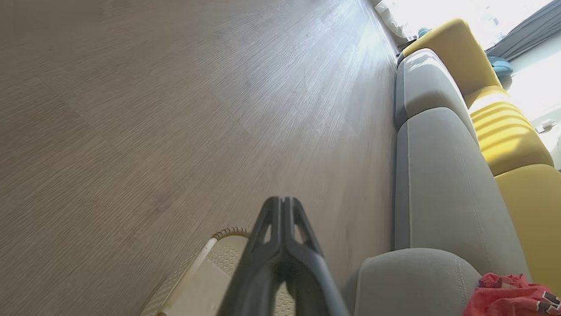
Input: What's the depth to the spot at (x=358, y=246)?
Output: Approximately 97.4 cm.
